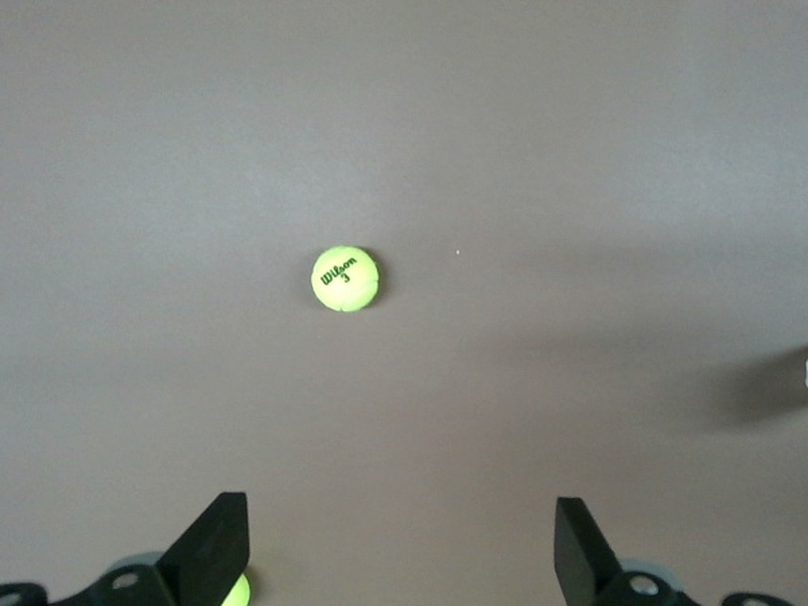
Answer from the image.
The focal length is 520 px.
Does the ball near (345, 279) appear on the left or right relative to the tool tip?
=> left
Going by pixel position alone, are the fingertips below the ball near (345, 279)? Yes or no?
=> yes
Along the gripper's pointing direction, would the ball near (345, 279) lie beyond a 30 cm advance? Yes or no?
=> yes
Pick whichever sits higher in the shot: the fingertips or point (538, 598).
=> the fingertips
